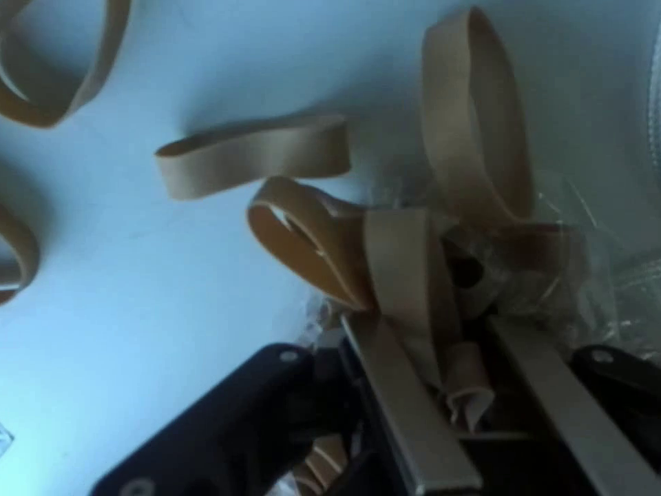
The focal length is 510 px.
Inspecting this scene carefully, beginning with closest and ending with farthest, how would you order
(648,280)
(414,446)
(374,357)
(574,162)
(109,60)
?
(414,446), (374,357), (109,60), (574,162), (648,280)

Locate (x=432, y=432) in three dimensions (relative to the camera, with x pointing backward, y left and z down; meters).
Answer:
(-0.084, -0.017, 0.031)

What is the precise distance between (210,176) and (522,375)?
0.09 meters

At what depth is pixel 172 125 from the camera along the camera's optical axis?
0.14 m

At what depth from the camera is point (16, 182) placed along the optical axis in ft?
0.49

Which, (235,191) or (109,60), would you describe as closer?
(109,60)

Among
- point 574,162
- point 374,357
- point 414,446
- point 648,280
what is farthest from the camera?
point 648,280

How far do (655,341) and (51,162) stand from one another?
0.21m

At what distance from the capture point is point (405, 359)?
0.352 ft

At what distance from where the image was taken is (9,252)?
0.16 meters

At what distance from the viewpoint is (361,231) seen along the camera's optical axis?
124mm

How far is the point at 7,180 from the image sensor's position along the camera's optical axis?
0.485 ft

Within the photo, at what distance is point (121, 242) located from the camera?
16.0 cm

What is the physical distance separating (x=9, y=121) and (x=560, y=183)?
0.16m

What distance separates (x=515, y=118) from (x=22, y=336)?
18.0 cm

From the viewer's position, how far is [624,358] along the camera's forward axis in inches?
4.76

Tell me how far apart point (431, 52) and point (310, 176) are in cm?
4.3

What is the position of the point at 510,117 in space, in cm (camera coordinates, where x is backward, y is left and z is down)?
(-13.3, -4.7, -3.4)

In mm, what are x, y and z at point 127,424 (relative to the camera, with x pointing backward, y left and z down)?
(-208, 85, 73)

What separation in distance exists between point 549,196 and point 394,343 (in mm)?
75

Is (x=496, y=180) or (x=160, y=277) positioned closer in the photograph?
(x=496, y=180)

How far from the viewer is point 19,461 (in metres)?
0.22

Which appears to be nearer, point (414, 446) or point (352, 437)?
point (414, 446)
